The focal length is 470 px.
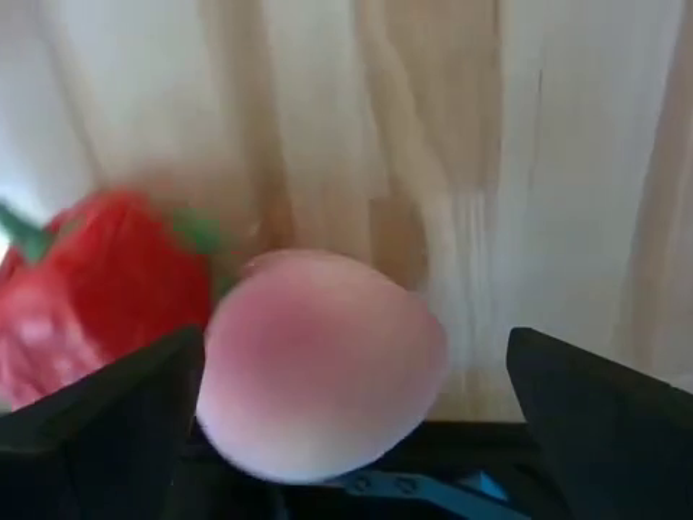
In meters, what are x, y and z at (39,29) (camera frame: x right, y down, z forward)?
(-0.117, -0.088, 0.171)

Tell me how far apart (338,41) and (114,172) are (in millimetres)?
112

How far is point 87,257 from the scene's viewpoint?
0.549ft

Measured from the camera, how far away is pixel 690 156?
18.5cm

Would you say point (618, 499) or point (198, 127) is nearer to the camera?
point (618, 499)

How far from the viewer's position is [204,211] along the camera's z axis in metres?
0.208

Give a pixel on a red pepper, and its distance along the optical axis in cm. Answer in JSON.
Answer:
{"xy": [81, 295], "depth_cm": 16.5}

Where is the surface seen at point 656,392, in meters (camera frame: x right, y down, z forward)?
(0.048, 0.021, 0.075)

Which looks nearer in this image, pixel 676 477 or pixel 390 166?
pixel 676 477

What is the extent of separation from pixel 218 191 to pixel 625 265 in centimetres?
18.1

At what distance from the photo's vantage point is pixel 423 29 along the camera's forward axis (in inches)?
6.54

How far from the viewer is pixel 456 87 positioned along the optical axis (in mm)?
176

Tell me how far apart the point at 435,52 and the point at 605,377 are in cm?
13.0

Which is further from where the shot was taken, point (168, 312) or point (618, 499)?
point (168, 312)

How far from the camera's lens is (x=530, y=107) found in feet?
0.585

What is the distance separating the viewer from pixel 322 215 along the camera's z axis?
206mm

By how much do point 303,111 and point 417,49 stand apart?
48 mm

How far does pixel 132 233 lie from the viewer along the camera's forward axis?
0.184m

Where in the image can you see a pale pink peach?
(319, 360)
